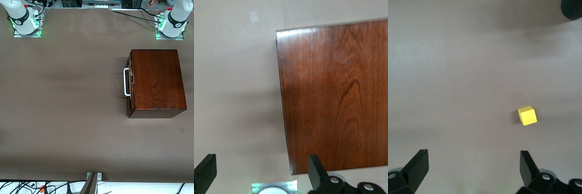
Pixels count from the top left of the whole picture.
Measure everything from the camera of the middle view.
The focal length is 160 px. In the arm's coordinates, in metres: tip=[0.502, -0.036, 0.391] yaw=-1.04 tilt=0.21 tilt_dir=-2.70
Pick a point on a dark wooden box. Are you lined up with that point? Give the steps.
Dark wooden box: at (339, 97)
Going straight down, the gripper lands at: (271, 83)
Error right in the picture ≈ 0.155 m
Error up in the picture ≈ 0.007 m (measured parallel to the ground, though from here the point appears below the landing spot)
Picture right, in the arm's axes = (cos(yaw), sin(yaw)) = (cos(-1.04), sin(-1.04)) = (0.506, -0.862)
Picture up, in the arm's axes = (-sin(yaw), cos(yaw)) = (0.862, 0.506)
Move = error right × picture right + error up × picture up = 0.155 × (0.506, -0.862) + 0.007 × (0.862, 0.506) = (0.084, -0.130) m
Goal = tip + move = (0.502, -0.036) + (0.084, -0.130) = (0.586, -0.166) m
Length of the move = √(0.084² + (-0.130)²) = 0.155 m
Lined up (within 0.02 m)? 0.155 ≥ 0.02, so no
